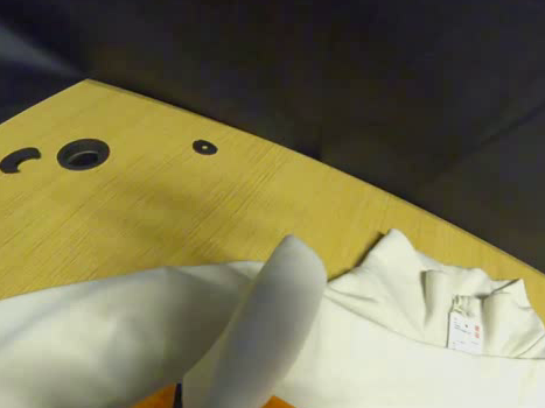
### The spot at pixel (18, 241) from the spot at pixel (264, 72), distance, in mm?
270

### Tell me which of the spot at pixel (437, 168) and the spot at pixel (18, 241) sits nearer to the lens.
spot at pixel (18, 241)

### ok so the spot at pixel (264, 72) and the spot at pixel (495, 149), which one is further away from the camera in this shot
spot at pixel (264, 72)

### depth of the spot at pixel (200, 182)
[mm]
342

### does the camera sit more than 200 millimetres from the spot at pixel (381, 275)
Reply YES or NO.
YES.

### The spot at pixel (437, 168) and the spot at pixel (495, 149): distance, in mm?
64

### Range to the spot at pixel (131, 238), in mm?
283

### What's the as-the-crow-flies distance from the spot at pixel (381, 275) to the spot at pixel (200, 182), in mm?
185

